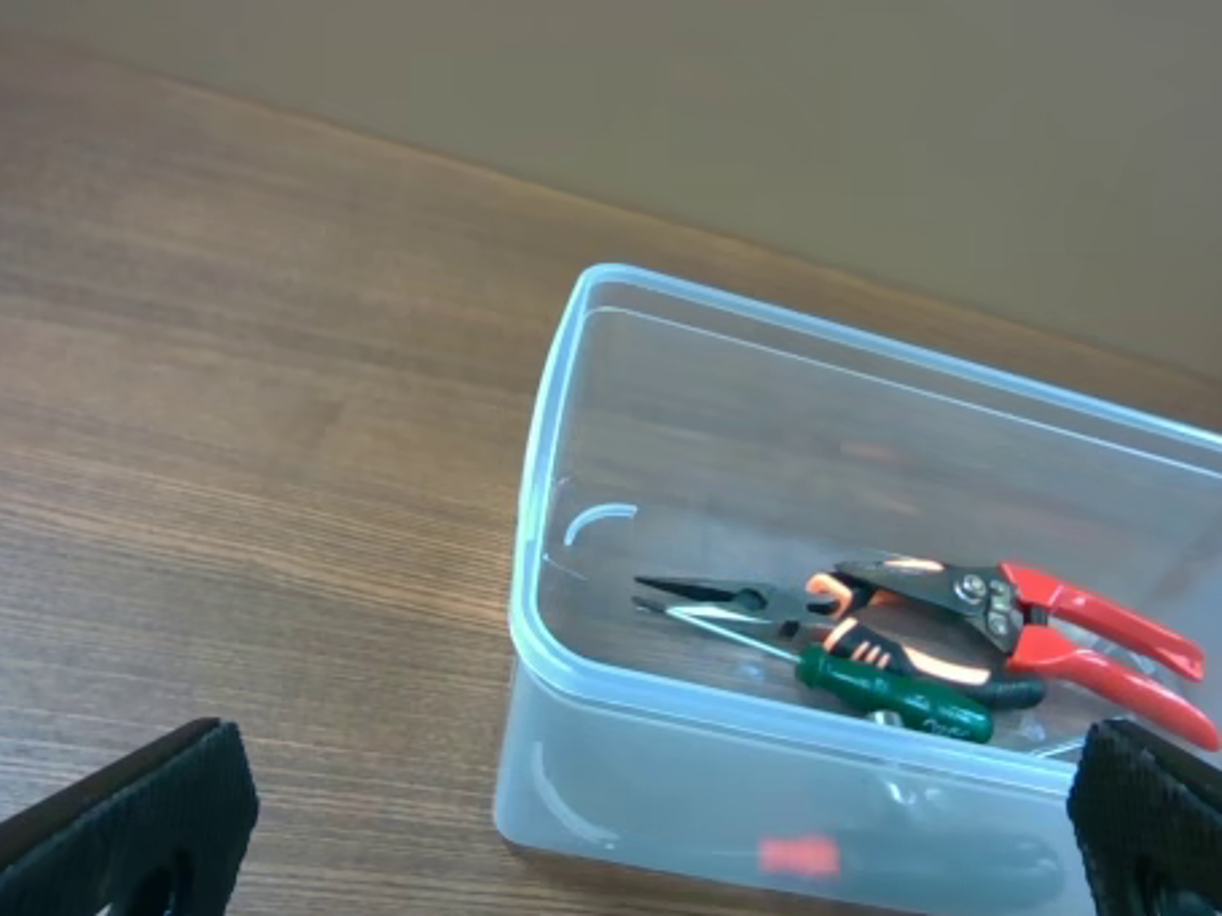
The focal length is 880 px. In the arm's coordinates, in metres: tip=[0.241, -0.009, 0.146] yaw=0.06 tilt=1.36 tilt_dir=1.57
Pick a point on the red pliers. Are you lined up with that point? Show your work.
Red pliers: pixel (1005, 597)
Going straight down, the gripper lands: below the image
Gap right in the image ≈ 0.187 m
Gap up in the image ≈ 0.192 m
Image right, in the arm's axes = (cos(yaw), sin(yaw)) = (cos(0.06), sin(0.06)) = (0.998, 0.060)
Image up, in the arm's axes = (-sin(yaw), cos(yaw)) = (-0.060, 0.998)
Move = gap right * image right + gap up * image up = 0.187 * (0.998, 0.060) + 0.192 * (-0.060, 0.998) = (0.175, 0.203) m
Goal = tip + move = (0.241, -0.009) + (0.175, 0.203) = (0.416, 0.194) m
Length of the move = sqrt(0.175^2 + 0.203^2) = 0.268 m
Lined up (within 0.02 m)? 0.268 >= 0.02, so no
